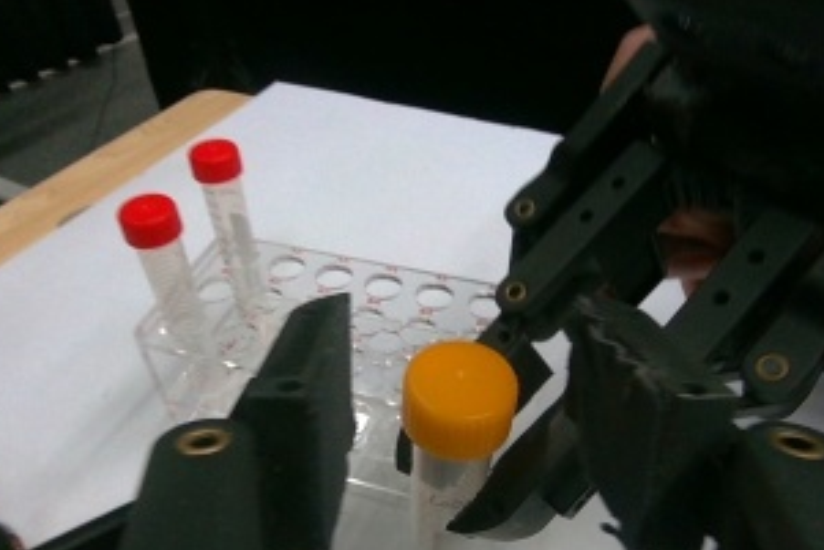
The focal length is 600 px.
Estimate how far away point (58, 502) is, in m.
0.269
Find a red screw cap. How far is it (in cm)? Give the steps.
Position in the image: (149, 214)
Edges: (124, 229), (176, 211)
Span in pixels = √((176 - 124)² + (229 - 211)²) = 55 px
Physical span ≈ 1.9 cm
Depth = focal length · physical span / span in pixels = 600 · 1.9 / 55 = 20.7 cm
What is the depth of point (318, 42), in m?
1.259
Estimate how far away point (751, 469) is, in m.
0.067
